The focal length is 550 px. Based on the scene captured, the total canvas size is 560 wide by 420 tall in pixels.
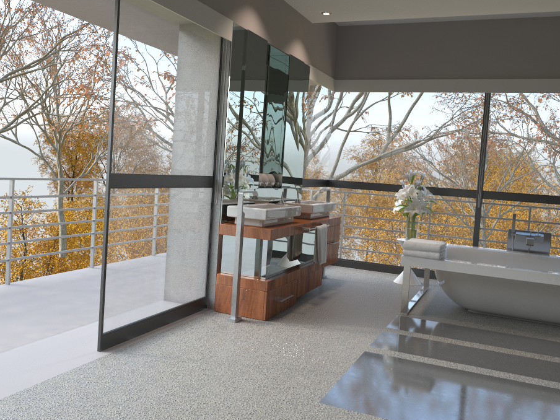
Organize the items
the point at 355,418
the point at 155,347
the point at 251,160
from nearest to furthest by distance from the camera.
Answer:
the point at 355,418 → the point at 155,347 → the point at 251,160

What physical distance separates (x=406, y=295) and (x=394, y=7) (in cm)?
270

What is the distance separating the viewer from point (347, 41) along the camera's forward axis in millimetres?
6751

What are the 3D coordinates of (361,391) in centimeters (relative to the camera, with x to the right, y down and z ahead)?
(44, 98, 301)

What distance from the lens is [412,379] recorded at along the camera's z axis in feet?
10.6

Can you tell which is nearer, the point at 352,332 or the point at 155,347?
the point at 155,347

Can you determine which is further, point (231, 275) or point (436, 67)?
point (436, 67)

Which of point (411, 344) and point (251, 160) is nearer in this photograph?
point (411, 344)

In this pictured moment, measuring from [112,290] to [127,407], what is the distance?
4.41 metres

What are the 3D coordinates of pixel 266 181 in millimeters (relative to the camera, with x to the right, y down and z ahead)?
(-128, -270, 5241)

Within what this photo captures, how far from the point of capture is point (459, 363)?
3584mm

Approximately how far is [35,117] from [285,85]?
36224 millimetres

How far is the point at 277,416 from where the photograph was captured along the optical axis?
264cm

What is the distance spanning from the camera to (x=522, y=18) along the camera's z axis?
598 cm

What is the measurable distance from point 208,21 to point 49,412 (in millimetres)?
2771

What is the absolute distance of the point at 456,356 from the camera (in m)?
3.72

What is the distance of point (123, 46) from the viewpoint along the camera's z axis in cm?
468

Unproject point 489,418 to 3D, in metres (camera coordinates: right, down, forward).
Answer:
(1.05, 1.04, 2.78)

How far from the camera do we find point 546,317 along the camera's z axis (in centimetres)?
466

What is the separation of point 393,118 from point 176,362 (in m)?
6.45

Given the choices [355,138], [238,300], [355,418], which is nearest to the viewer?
[355,418]

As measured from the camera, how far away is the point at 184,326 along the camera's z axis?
3964 millimetres

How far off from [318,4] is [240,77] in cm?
135
